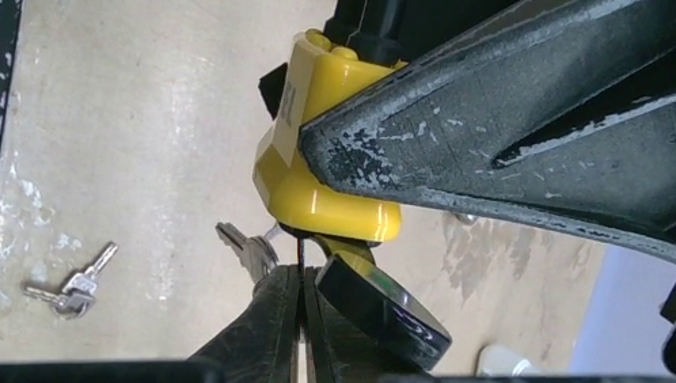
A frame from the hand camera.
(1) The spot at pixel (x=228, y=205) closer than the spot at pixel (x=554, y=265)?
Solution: Yes
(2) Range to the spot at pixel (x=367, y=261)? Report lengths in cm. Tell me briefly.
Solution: Roughly 11.7 centimetres.
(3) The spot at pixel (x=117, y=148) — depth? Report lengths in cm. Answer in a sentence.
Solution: It's roughly 33.4 centimetres from the lens.
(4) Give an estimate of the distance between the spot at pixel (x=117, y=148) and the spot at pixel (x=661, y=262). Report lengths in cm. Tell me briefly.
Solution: Approximately 68.2 centimetres.
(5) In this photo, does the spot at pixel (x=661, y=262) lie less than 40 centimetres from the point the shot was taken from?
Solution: No
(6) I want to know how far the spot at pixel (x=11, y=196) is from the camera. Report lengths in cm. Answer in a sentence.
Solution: Its depth is about 30.5 centimetres.
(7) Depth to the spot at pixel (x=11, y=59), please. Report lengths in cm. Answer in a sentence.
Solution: It's 28.5 centimetres away.
